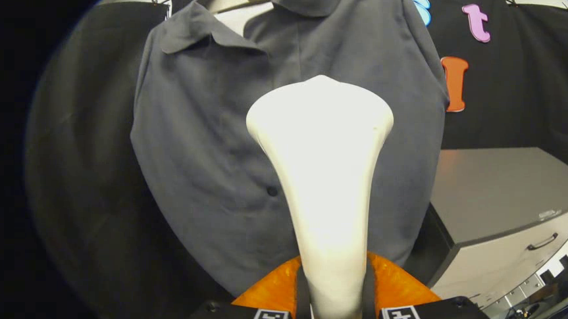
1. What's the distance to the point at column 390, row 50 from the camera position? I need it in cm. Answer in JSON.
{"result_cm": 20.6}
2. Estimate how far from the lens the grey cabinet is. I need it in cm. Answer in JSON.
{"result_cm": 20.9}
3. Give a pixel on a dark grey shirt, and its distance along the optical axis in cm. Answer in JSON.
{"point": [205, 140], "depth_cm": 26.8}
